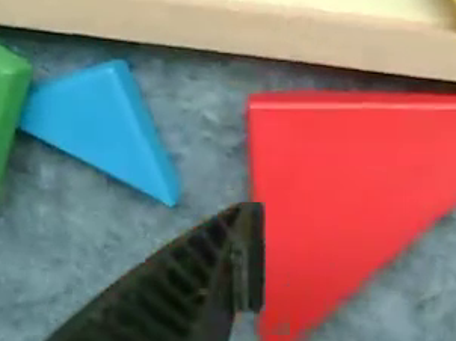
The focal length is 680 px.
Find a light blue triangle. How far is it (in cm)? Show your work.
Location: (89, 112)
Opposite edges: (94, 165), (135, 85)
Apparent span = √((135 - 94)² + (165 - 85)²) = 90 px
Real span ≈ 2.0 cm
Depth = focal length × real span / apparent span = 680 × 2.0 / 90 = 15.1 cm
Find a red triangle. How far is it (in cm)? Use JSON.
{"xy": [355, 172], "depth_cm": 14.8}
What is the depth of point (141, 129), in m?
0.150
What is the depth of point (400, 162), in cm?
14.7
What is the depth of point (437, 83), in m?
0.151
